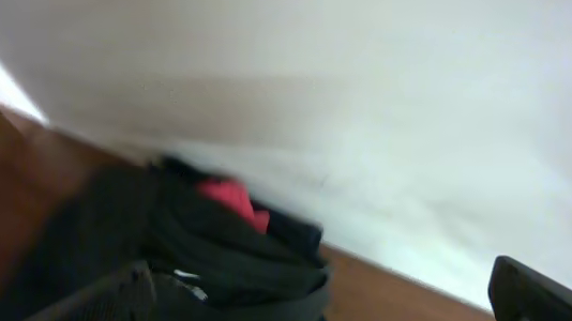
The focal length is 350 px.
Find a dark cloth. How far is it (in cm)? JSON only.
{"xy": [138, 216], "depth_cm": 31.9}
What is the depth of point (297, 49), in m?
0.23
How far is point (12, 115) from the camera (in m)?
0.46
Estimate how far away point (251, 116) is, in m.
0.30
